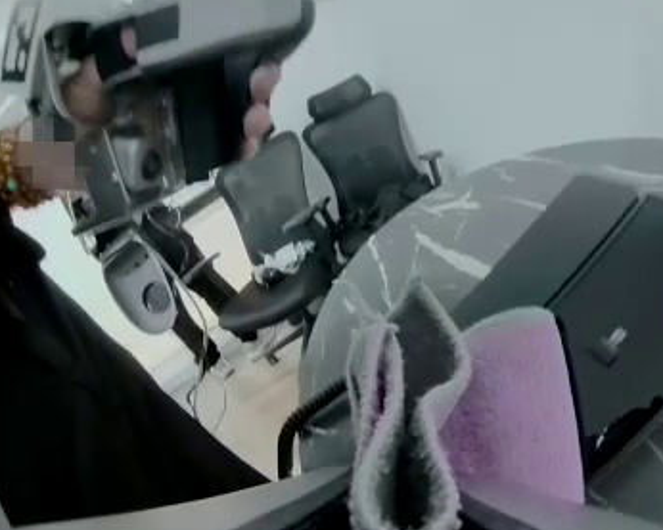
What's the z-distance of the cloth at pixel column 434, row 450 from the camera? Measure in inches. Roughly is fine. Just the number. 3
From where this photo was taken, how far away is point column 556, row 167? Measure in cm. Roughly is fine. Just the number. 39
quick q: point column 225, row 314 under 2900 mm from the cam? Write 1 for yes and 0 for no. 1
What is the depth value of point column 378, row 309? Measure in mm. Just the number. 303
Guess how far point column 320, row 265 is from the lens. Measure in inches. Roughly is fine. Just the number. 51
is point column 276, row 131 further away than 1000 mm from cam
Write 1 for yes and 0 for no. 1
